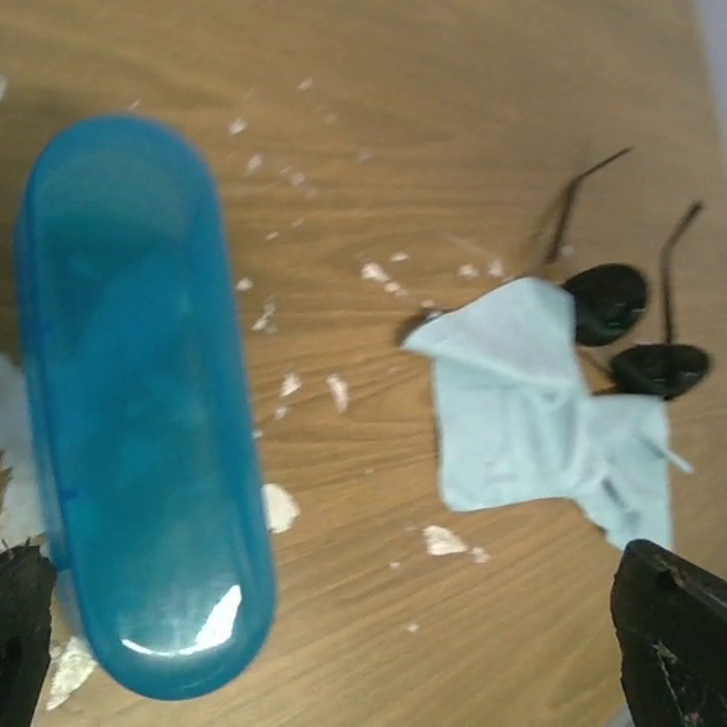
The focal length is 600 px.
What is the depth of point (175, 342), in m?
0.162
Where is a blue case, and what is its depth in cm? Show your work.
Position in the image: (128, 315)
Edge pixels: (98, 118), (180, 698)
Size in pixels = √((180 − 98)² + (698 − 118)²) = 586 px
Real size ≈ 15.4 cm
Distance = focal length × real size ÷ size in pixels = 600 × 15.4 ÷ 586 = 15.8 cm
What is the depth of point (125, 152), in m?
0.162
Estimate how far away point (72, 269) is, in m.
0.150
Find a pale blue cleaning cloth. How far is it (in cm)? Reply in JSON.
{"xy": [523, 429], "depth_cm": 31.7}
